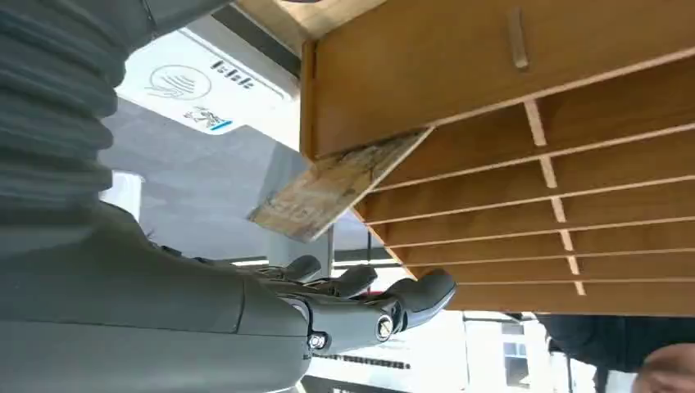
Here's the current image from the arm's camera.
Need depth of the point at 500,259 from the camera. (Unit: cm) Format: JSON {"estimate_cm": 19.8}
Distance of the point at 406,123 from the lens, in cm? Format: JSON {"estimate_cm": 14.4}
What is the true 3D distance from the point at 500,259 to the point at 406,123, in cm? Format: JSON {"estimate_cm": 10.4}
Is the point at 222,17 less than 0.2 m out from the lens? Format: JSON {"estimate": true}
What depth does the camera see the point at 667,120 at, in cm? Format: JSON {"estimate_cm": 11.4}
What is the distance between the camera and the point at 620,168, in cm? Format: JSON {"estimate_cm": 13.7}
